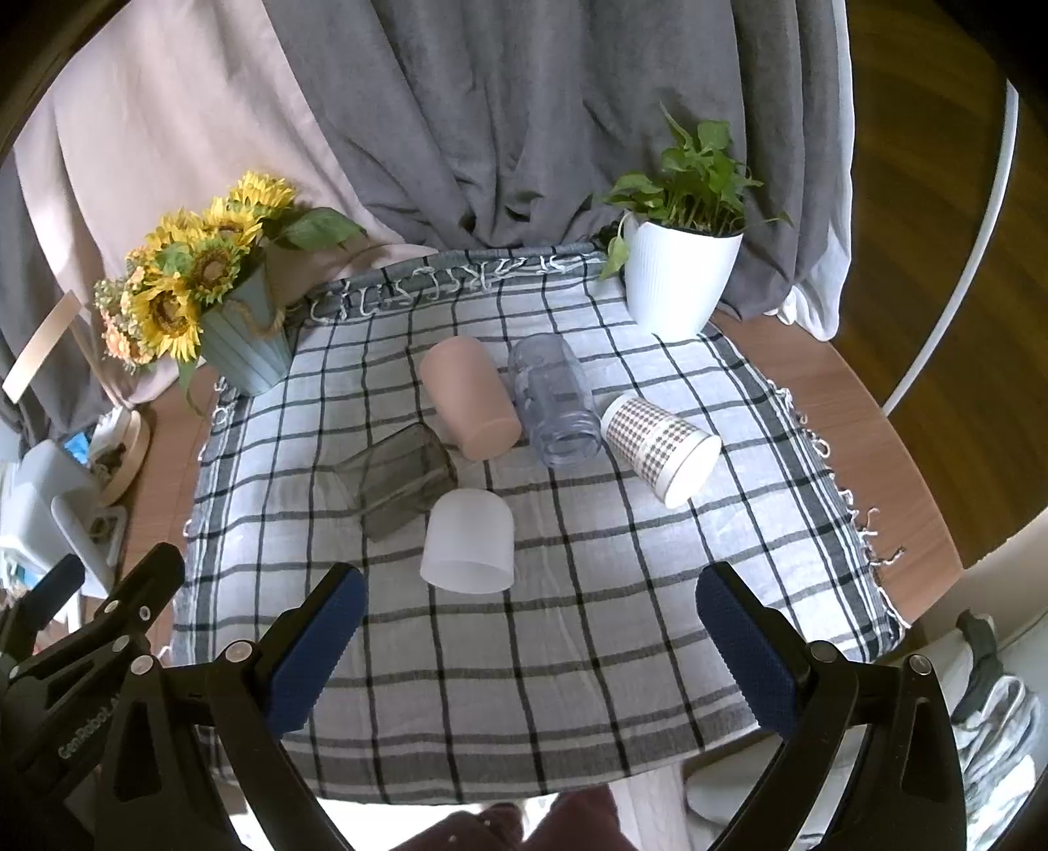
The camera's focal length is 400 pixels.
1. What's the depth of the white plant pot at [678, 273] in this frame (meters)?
About 0.381 m.
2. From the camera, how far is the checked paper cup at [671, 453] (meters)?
About 0.298 m.
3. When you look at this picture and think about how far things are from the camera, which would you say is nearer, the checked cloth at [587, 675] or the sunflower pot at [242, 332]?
The checked cloth.
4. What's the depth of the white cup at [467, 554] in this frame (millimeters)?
About 262 mm.
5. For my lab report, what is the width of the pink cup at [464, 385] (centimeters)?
About 6.3 cm.
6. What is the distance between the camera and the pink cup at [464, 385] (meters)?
About 0.350 m.
